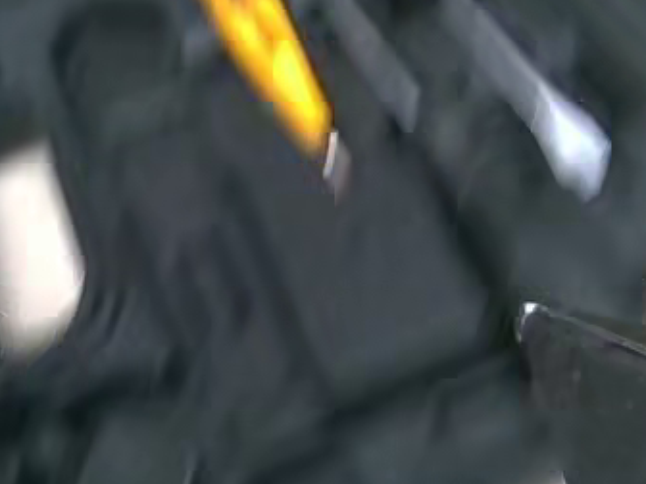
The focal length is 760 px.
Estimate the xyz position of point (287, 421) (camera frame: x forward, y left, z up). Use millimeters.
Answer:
(165, 8, -39)

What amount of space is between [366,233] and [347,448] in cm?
5.1

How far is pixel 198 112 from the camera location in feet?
0.71

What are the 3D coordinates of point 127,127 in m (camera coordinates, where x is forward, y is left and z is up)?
(0.216, 0.058, 0.034)

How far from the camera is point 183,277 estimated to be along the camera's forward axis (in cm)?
18.7

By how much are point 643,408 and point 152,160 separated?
159 mm

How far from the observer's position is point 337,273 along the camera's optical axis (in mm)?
177

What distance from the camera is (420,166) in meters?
0.19

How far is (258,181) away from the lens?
192 mm

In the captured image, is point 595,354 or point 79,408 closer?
point 595,354

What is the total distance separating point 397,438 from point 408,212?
0.05m

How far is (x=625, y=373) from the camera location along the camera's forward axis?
81mm

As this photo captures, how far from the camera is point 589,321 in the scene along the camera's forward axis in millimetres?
92

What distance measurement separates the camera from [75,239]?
0.18m

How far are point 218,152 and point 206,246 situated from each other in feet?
0.09

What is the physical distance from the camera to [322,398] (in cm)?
16.6

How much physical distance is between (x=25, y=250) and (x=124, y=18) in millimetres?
85

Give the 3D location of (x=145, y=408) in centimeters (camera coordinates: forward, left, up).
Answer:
(16.6, 4.1, -3.8)

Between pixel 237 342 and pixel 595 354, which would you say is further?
pixel 237 342

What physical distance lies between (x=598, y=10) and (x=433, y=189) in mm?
65

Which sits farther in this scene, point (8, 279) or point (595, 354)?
point (8, 279)

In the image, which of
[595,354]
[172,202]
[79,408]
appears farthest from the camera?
[172,202]

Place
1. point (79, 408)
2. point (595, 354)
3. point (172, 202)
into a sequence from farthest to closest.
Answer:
point (172, 202) > point (79, 408) > point (595, 354)
